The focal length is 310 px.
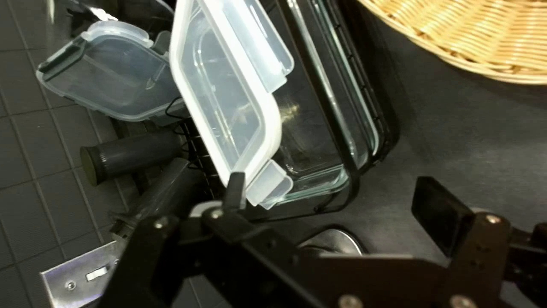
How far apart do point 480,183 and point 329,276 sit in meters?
0.229

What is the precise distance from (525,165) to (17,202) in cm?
56.4

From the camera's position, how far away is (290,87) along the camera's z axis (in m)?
0.313

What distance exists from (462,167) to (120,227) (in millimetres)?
396

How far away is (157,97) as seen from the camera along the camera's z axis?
438mm

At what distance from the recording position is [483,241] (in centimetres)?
9.5

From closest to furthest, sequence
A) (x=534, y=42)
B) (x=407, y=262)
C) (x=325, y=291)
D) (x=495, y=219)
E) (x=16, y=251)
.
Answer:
(x=325, y=291) < (x=407, y=262) < (x=495, y=219) < (x=534, y=42) < (x=16, y=251)

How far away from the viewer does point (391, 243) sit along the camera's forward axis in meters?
0.324

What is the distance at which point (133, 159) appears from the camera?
0.446 meters

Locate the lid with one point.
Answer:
[226, 91]

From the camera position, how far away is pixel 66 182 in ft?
1.512

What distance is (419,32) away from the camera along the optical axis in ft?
0.676

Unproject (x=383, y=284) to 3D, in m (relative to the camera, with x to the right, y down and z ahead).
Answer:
(0.030, 0.035, 0.085)

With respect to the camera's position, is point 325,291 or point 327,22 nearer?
point 325,291

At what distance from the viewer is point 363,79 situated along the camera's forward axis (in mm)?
245

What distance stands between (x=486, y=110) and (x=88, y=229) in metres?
0.510

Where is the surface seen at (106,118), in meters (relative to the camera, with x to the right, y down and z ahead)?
(-0.276, -0.058, 0.515)

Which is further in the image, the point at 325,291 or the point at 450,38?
the point at 450,38
